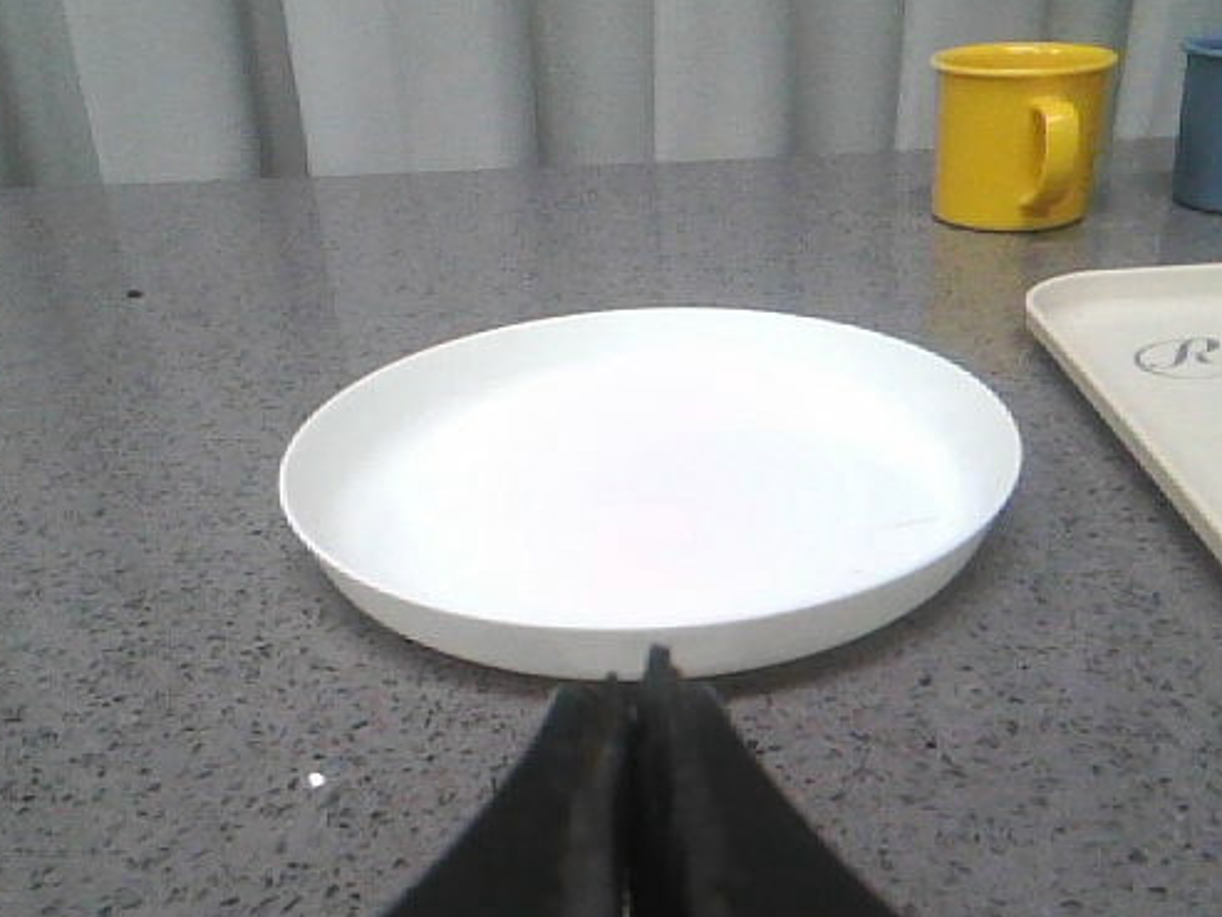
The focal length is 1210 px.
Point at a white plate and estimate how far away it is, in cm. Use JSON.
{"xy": [653, 479], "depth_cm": 33.8}
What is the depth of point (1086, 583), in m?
0.280
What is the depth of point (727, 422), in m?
0.369
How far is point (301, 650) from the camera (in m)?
0.272
